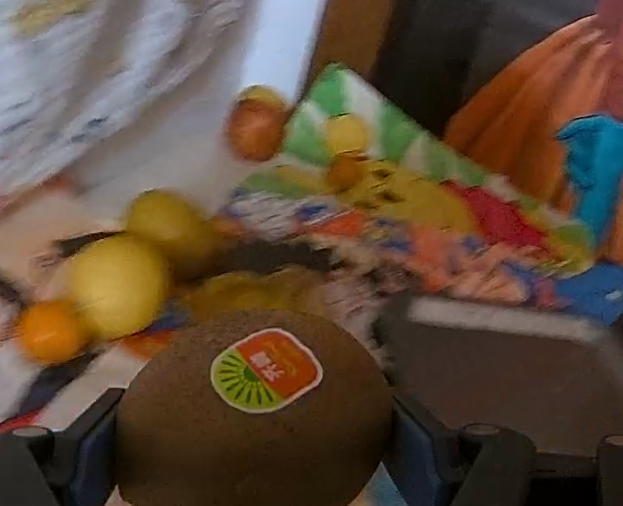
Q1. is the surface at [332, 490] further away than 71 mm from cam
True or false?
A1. True

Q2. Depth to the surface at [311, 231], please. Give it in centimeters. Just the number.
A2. 55.0

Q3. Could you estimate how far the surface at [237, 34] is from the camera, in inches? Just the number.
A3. 26.9

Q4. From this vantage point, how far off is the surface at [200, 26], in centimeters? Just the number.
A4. 51.9

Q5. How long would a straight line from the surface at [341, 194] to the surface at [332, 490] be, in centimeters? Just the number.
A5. 54.3

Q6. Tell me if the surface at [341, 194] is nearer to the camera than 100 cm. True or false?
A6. True

